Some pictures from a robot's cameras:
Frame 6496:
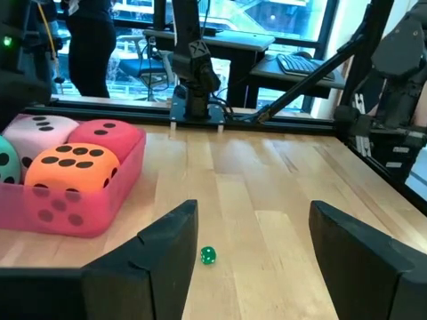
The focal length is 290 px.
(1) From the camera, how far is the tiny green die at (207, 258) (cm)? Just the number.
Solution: 32.1
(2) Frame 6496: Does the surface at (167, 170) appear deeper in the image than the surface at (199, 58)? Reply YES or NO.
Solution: NO
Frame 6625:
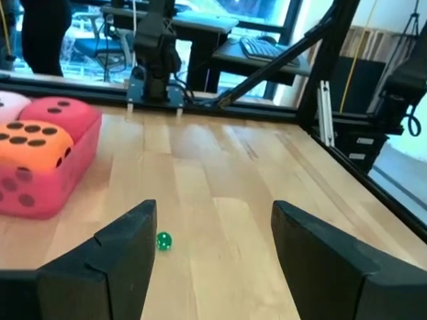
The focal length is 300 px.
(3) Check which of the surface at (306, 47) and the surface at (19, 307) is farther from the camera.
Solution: surface at (306, 47)
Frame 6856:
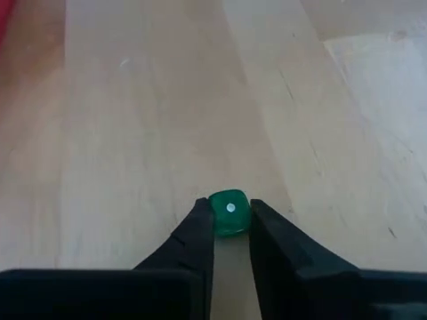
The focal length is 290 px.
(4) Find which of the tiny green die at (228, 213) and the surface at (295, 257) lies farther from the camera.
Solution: tiny green die at (228, 213)
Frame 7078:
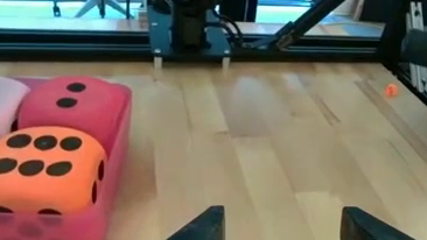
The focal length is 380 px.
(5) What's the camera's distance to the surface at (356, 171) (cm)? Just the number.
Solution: 43.8
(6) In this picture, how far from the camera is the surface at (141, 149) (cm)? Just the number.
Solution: 44.0
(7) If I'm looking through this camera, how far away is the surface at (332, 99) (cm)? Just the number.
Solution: 57.8
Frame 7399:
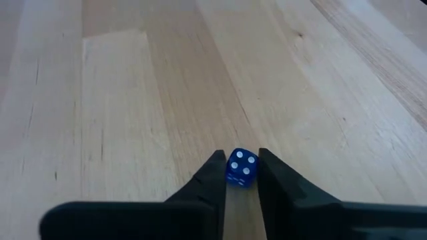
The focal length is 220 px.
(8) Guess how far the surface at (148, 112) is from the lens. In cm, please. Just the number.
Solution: 13.1
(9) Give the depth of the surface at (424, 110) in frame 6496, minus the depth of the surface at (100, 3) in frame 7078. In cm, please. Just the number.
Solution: -241.8
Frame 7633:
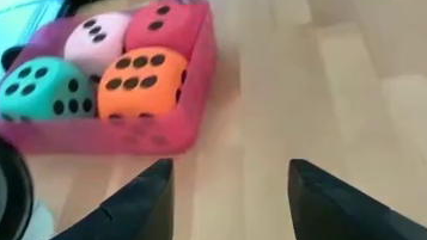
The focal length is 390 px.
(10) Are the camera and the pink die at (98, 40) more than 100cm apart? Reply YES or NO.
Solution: NO
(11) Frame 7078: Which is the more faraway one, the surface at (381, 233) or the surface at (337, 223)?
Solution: surface at (337, 223)
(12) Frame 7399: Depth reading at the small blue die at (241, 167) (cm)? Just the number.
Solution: 10.2
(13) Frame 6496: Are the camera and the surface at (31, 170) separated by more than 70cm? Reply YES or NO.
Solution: NO
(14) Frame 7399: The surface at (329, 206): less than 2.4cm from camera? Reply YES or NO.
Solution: NO
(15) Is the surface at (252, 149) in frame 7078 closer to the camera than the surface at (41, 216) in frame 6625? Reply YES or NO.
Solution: NO
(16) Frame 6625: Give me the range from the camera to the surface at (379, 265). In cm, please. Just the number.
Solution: 6.5
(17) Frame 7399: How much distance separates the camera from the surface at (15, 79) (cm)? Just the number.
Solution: 14.0
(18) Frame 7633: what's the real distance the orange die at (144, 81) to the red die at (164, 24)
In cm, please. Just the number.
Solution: 8.9
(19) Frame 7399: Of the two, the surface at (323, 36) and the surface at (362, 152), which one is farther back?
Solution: surface at (323, 36)
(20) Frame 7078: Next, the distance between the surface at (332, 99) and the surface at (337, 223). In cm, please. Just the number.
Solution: 25.8
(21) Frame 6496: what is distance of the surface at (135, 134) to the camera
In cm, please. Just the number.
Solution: 42.5
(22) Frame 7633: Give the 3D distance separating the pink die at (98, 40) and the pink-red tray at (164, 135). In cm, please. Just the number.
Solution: 14.7
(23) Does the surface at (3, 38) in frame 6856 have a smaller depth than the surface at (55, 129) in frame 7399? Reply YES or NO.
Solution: NO
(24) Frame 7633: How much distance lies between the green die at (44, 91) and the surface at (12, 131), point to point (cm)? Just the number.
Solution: 6.8
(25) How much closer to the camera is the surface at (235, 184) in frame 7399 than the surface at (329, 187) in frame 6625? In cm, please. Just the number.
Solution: 41.5
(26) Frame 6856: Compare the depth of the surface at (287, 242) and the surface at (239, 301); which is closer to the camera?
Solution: surface at (287, 242)
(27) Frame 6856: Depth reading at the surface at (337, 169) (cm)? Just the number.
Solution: 13.0
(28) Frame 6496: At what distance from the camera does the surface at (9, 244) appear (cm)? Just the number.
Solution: 31.6
